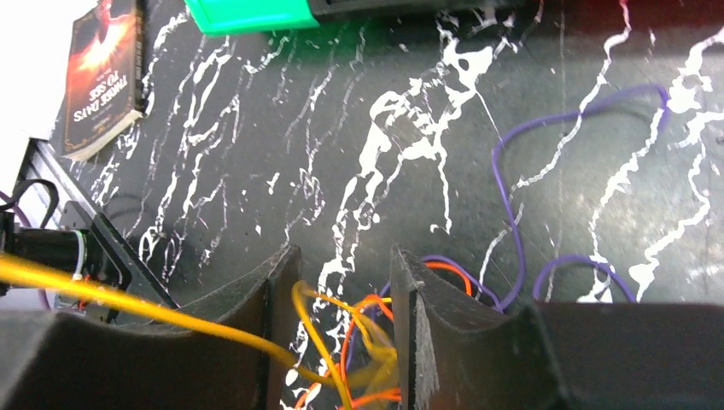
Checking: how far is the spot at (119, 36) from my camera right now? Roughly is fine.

44 cm

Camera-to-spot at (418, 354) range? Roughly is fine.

7 cm

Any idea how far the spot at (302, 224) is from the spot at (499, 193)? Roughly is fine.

12 cm

